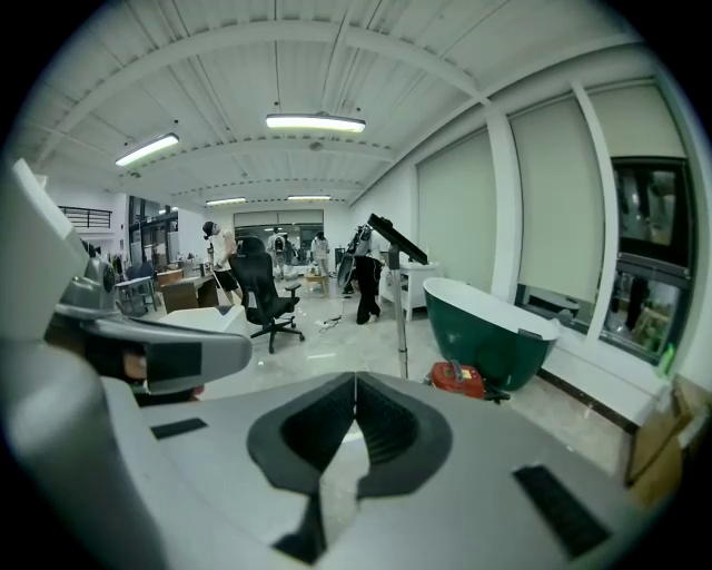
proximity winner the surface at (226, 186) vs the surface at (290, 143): The surface at (290, 143)
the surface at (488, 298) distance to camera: 5 feet
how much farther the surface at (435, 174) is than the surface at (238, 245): 3 feet
